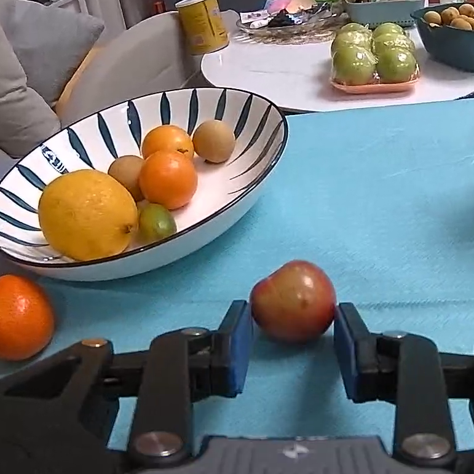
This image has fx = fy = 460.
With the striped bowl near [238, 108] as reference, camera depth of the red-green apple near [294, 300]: closer.
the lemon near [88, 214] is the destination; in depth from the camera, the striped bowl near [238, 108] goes closer
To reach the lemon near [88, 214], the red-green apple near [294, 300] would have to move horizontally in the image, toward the left.
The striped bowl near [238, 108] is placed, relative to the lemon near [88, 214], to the right in this shot.
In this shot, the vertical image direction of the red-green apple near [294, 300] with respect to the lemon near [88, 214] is down.
